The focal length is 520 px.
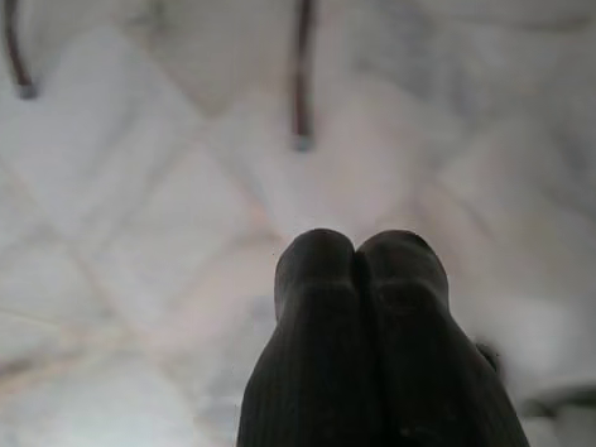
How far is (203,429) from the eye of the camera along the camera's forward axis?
0.67 m

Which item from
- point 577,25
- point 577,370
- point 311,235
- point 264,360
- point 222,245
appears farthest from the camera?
point 577,25

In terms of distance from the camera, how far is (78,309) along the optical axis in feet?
2.45

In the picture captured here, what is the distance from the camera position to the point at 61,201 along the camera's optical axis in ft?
2.60

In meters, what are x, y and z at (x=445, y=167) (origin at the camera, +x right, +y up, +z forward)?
(0.190, 0.073, 0.670)

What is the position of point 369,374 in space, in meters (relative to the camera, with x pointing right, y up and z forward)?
(0.008, -0.018, 0.061)

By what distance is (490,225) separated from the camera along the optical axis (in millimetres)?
638

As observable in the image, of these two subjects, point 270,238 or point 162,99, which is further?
point 162,99

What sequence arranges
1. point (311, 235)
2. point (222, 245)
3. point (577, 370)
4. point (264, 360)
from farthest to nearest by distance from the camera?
point (222, 245)
point (577, 370)
point (311, 235)
point (264, 360)

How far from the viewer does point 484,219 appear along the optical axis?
0.64 meters

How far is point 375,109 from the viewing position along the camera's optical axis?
708 mm

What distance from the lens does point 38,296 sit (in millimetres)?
771

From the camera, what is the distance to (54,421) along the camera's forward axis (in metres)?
0.73

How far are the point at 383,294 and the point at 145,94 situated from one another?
79.2 centimetres

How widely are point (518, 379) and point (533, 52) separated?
0.48m

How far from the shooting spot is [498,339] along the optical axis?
1.987 ft

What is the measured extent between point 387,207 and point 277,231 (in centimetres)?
14.5

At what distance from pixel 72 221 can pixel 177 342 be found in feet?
0.82

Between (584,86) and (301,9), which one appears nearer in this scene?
(301,9)

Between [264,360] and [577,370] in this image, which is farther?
[577,370]

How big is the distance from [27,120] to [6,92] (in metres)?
0.06

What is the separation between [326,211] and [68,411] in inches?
17.60

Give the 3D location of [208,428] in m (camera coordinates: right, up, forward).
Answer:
(-0.113, -0.262, 0.668)
